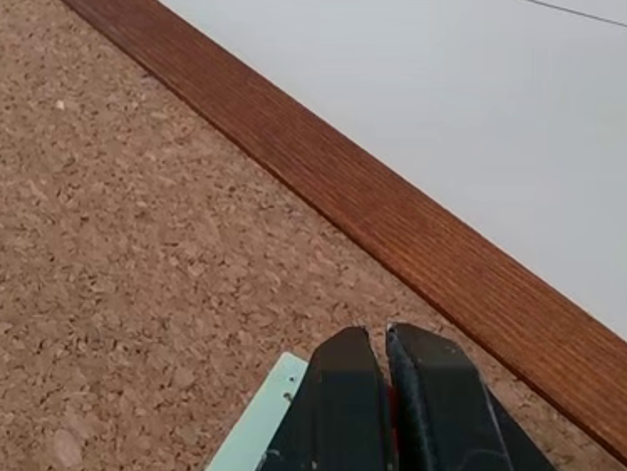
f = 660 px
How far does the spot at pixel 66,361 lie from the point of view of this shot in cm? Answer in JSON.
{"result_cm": 11.1}
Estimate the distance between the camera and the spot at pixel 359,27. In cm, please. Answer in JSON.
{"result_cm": 19.5}
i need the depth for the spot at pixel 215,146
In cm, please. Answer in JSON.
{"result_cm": 14.5}
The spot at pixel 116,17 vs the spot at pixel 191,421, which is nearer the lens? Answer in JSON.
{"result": "spot at pixel 191,421"}
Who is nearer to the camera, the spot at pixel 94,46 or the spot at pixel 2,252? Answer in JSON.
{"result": "spot at pixel 2,252"}
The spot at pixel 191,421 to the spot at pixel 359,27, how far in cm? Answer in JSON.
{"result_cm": 13.1}
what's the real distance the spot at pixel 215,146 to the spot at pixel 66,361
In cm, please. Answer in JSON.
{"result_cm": 5.7}
